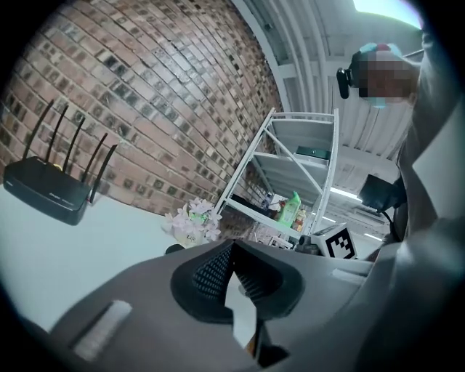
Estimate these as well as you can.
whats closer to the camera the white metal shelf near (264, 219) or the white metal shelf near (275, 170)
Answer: the white metal shelf near (264, 219)
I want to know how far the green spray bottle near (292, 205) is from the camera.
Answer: 61.9 centimeters
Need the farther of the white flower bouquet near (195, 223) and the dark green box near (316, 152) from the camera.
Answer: the dark green box
